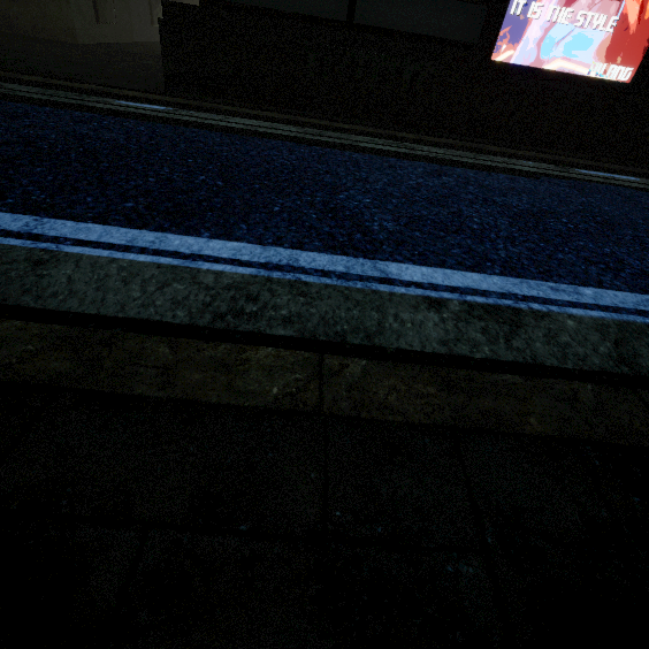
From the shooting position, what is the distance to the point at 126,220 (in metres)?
2.06

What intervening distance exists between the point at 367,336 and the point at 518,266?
4.22 feet

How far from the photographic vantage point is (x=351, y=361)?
1382mm

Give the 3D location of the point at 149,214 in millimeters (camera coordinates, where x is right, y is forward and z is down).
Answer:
(-1034, 2152, -650)

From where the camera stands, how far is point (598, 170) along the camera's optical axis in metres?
5.09

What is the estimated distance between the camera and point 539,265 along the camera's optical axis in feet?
7.62

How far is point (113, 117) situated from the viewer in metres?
3.76

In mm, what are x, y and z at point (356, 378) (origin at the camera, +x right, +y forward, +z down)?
(113, 1322, 190)

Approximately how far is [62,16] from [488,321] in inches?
449

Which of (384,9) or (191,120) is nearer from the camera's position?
(191,120)

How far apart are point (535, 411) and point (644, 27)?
20.5ft

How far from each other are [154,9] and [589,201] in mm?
14332

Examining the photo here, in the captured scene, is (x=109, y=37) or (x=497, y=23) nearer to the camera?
(x=497, y=23)

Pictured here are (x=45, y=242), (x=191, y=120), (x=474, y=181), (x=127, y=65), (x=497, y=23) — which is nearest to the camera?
(x=45, y=242)

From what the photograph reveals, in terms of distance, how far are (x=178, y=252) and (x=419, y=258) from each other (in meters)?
1.34

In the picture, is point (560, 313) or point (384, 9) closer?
point (560, 313)

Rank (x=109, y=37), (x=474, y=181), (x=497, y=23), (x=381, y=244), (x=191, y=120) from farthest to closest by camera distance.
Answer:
1. (x=109, y=37)
2. (x=497, y=23)
3. (x=191, y=120)
4. (x=474, y=181)
5. (x=381, y=244)

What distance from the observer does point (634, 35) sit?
4.65 meters

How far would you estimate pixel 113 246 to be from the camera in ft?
5.99

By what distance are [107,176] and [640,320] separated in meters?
3.38

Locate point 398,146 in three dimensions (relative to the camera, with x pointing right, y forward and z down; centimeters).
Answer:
(92, 448, -220)

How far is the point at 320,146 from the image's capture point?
396 centimetres

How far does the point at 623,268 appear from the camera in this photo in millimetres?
2457
